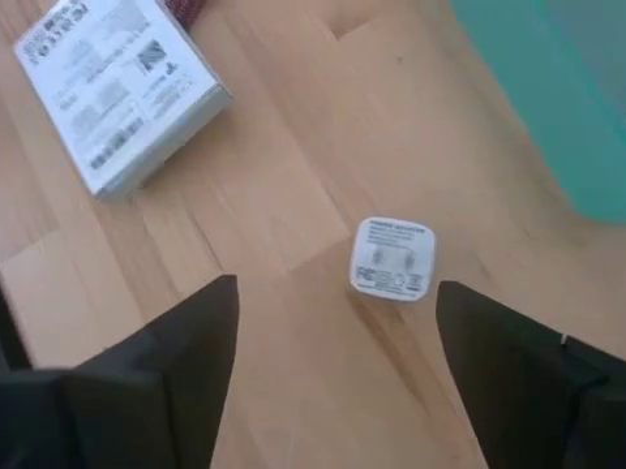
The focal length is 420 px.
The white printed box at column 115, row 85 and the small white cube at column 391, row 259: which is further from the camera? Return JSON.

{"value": "white printed box"}

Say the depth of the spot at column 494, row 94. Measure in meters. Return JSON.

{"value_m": 0.218}

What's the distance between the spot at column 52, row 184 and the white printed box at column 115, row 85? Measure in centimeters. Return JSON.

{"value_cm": 7.5}

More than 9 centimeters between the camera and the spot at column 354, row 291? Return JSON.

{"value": true}

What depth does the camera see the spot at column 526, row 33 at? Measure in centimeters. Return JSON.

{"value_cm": 18.6}

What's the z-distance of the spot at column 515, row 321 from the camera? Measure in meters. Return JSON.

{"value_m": 0.083}

